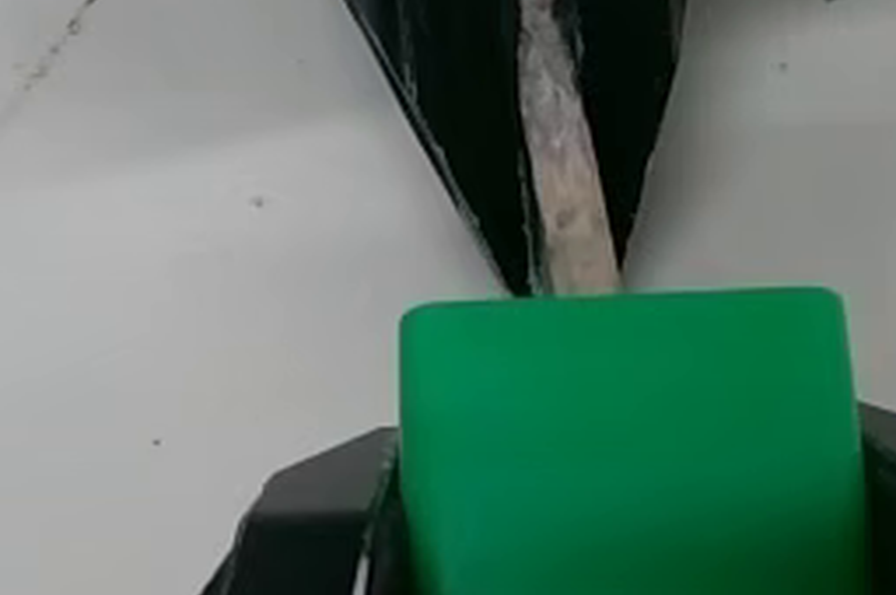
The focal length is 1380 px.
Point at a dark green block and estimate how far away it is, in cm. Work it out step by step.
Position in the image: (631, 533)
Edges: (410, 541), (861, 519)
Apparent size = √((861 - 410)² + (541 - 519)²) = 452 px
Real size ≈ 2.6 cm
Distance = focal length · real size / apparent size = 1380 · 2.6 / 452 = 7.9 cm
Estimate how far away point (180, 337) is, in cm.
11.7
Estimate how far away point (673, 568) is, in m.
0.080
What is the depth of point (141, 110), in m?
0.125
